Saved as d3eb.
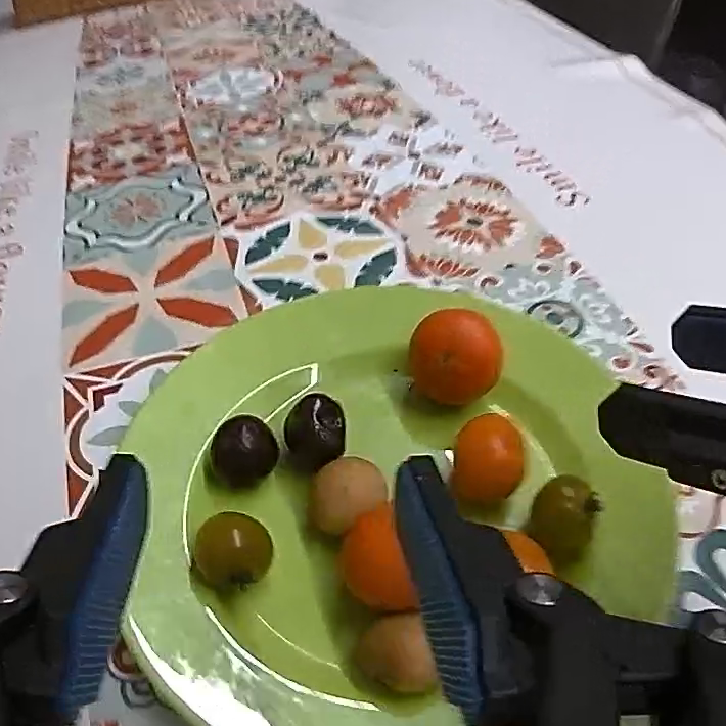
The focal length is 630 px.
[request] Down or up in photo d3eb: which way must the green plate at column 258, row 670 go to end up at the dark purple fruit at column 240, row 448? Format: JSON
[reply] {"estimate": "up"}
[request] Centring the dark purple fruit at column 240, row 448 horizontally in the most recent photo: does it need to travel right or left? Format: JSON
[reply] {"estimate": "right"}
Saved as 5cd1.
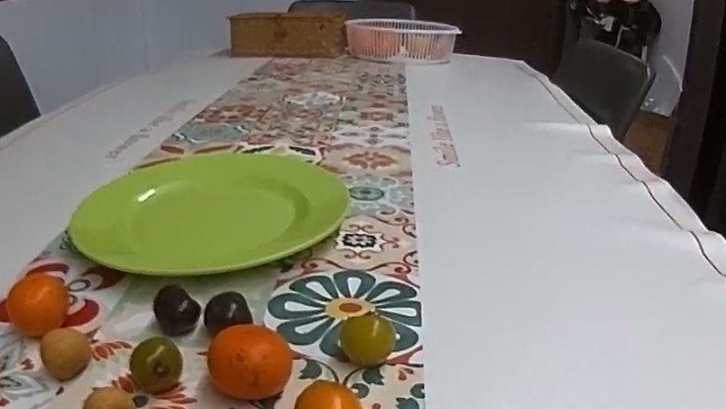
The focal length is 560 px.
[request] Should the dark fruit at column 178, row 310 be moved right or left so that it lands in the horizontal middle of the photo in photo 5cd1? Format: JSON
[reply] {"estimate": "right"}
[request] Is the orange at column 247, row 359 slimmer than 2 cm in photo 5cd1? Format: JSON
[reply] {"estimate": false}
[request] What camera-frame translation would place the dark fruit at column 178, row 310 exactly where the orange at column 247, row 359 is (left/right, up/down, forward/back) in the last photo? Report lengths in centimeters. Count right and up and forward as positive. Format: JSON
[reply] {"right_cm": 4.9, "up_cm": -2.0, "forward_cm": -5.4}
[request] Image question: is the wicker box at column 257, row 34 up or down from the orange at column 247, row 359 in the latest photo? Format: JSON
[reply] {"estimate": "up"}
